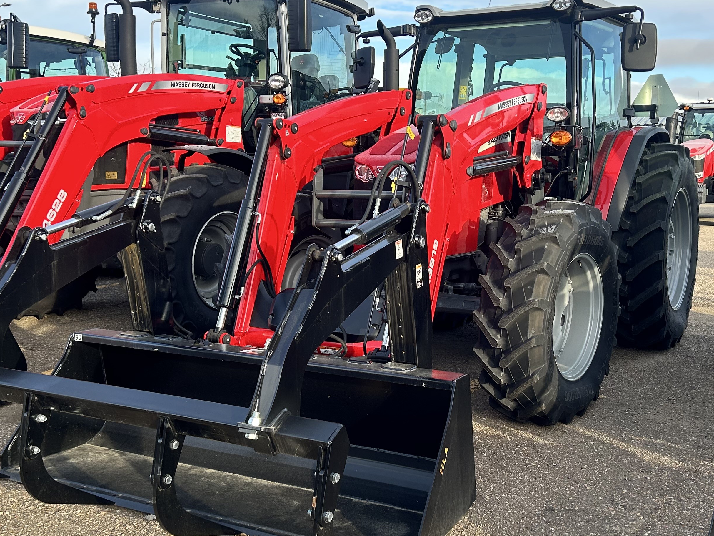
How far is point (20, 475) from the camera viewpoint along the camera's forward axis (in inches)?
126

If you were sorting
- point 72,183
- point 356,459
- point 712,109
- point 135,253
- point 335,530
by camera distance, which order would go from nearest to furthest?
point 335,530 < point 356,459 < point 135,253 < point 72,183 < point 712,109

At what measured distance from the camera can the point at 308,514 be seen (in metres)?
2.96

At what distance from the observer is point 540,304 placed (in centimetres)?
402

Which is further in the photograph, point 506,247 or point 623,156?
point 623,156

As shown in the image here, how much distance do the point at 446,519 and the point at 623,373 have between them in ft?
9.69

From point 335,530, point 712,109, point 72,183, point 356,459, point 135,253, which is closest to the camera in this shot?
point 335,530

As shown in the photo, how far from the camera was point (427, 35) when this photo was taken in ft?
19.9

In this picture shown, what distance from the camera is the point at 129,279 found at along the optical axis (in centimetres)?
418

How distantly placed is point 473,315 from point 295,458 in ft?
4.05

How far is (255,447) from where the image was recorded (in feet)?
8.62

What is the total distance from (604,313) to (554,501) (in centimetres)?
155

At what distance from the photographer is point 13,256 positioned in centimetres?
436

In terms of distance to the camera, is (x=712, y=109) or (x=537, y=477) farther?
(x=712, y=109)

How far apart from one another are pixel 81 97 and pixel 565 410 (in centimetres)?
367

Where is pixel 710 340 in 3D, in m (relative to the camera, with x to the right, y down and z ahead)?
(2.83, 0.58, 6.49)

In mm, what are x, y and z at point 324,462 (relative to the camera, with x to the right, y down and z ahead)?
(-98, 597, 2557)

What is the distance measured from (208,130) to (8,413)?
2731 mm

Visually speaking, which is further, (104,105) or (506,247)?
(104,105)

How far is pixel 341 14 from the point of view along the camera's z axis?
284 inches

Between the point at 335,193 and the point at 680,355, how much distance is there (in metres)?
3.05

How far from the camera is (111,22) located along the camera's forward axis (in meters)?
7.19

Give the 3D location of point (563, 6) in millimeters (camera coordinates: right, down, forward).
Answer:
(1376, -1736, 5491)
